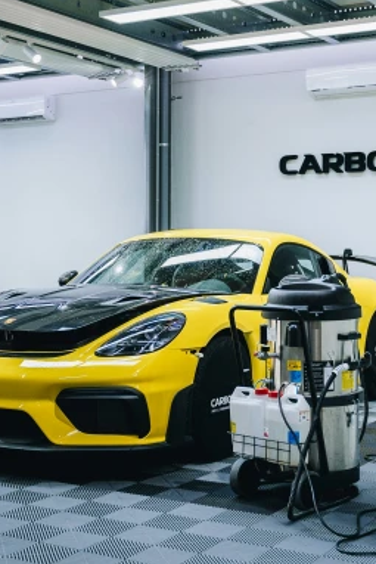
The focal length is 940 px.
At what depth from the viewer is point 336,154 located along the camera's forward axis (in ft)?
34.7

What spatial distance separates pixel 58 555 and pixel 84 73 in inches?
349

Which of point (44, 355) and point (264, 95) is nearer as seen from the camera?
point (44, 355)

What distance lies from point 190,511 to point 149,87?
808 centimetres

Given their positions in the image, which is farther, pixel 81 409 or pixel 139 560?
pixel 81 409

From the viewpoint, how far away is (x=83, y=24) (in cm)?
945

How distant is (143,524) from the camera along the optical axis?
3790 mm

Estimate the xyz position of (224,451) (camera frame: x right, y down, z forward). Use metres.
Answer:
(0.20, 0.91, 5.03)

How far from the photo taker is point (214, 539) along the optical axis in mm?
3603

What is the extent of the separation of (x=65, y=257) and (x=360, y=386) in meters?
8.50

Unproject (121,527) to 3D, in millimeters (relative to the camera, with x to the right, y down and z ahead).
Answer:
(-270, 996, 3746)

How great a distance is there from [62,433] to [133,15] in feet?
19.4

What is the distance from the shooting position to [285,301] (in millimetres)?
4062

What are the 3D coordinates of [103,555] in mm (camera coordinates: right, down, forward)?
(-308, 1001, 3367)

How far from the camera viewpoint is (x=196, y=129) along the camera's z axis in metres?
11.5

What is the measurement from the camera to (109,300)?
4.90 metres

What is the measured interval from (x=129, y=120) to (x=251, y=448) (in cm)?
837

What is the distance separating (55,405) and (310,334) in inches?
49.3

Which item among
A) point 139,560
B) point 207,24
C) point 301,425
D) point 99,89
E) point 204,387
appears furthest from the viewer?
point 99,89

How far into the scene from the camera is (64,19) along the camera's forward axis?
9314 mm

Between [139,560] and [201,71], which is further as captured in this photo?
[201,71]

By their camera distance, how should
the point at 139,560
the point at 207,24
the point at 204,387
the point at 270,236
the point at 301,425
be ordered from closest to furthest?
the point at 139,560 < the point at 301,425 < the point at 204,387 < the point at 270,236 < the point at 207,24

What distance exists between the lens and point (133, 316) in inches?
187
